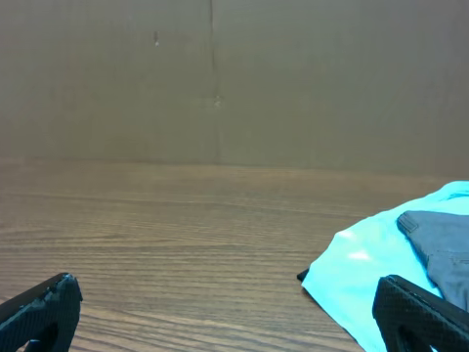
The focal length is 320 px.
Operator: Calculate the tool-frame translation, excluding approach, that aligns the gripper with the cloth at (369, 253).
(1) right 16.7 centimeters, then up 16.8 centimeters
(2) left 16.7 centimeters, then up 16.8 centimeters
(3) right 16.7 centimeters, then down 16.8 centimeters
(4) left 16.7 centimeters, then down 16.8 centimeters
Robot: 3
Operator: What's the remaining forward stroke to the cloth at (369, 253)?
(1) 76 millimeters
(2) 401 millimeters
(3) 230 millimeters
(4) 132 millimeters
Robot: 3
